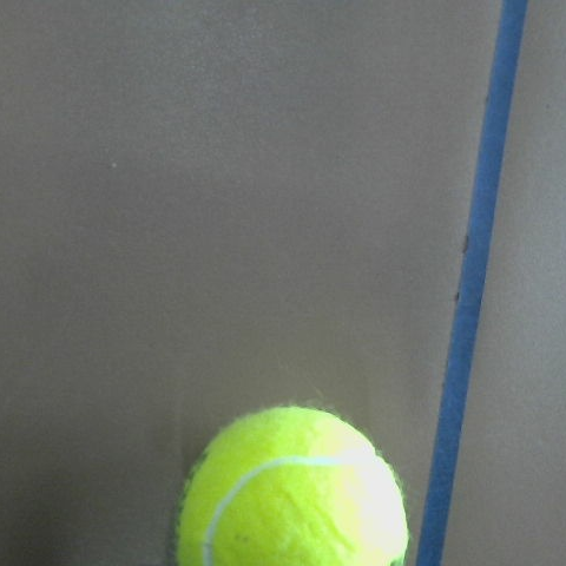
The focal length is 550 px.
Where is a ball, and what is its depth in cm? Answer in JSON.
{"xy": [290, 488], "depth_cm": 13.8}
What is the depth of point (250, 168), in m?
0.194
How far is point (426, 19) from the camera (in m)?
0.205
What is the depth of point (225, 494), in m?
0.141
